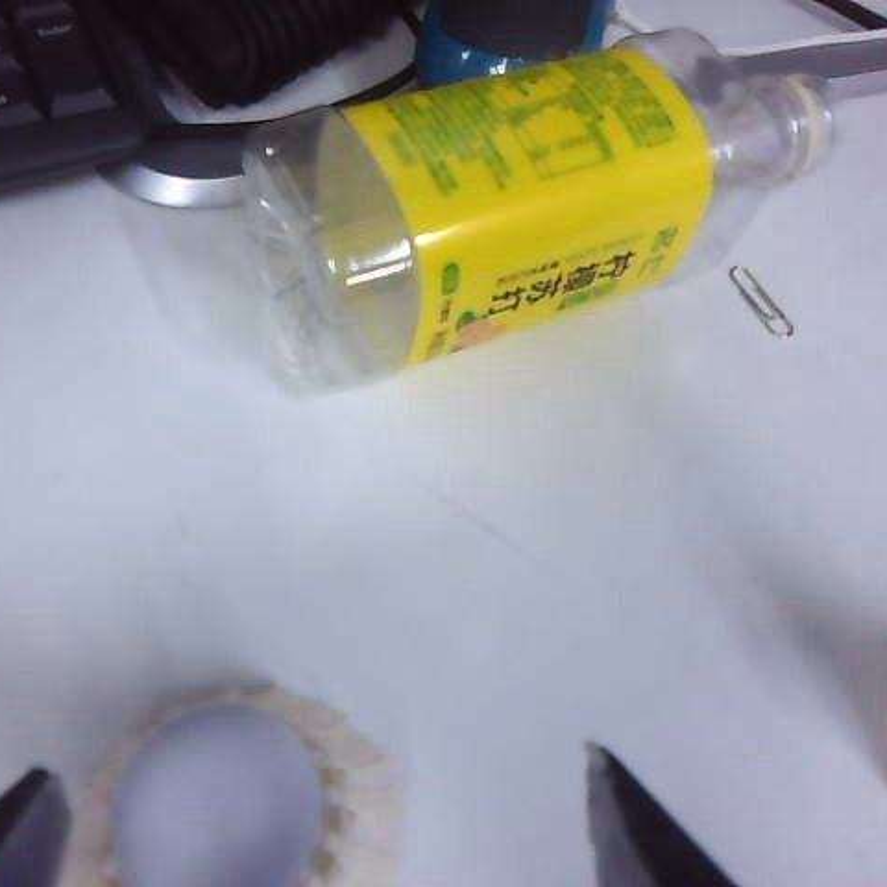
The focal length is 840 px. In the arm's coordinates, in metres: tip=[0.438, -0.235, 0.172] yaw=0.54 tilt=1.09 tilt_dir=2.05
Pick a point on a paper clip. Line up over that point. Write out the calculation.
Paper clip: pixel (760, 298)
Spot straight below the gripper: (317, 799)
Error right in the picture ~ 0.129 m
Error up in the picture ~ 0.164 m
Picture right, in the arm's axes = (cos(yaw), sin(yaw)) = (cos(0.54), sin(0.54)) = (0.858, 0.514)
Picture up, in the arm's axes = (-sin(yaw), cos(yaw)) = (-0.514, 0.858)
Move = error right * picture right + error up * picture up = 0.129 * (0.858, 0.514) + 0.164 * (-0.514, 0.858) = (0.026, 0.207) m
New position = tip + move = (0.438, -0.235) + (0.026, 0.207) = (0.464, -0.028) m
Length of the move = sqrt(0.026**2 + 0.207**2) = 0.209 m
Lined up before the move (within 0.02 m)? 0.209 >= 0.02, so no
